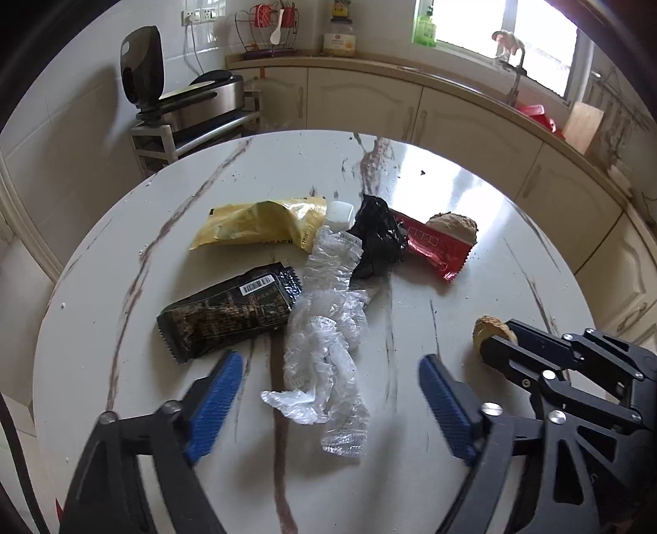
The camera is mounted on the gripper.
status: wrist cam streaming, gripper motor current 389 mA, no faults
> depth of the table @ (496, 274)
approximately 7.8 inches
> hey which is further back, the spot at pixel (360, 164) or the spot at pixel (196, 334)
the spot at pixel (360, 164)
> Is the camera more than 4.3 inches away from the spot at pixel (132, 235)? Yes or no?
yes
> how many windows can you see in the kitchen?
There is one window.
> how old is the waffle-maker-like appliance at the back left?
can't tell from the photo
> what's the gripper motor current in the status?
389 mA
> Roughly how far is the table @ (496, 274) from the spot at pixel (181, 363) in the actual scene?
approximately 9.9 inches
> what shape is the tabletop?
round
